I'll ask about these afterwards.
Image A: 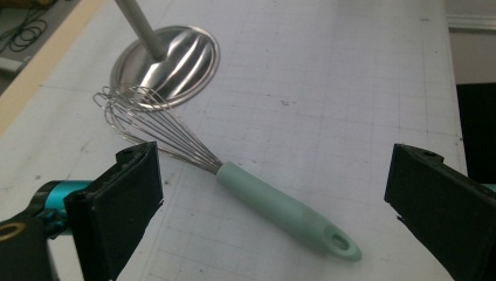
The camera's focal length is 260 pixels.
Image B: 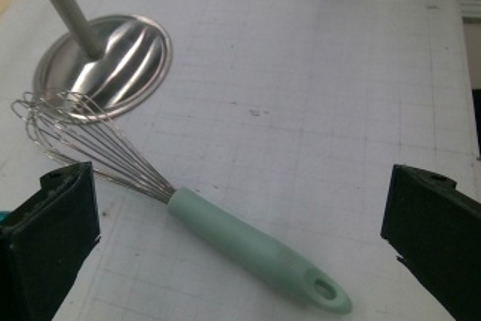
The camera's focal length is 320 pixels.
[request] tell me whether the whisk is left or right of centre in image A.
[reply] left
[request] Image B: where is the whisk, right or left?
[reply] left
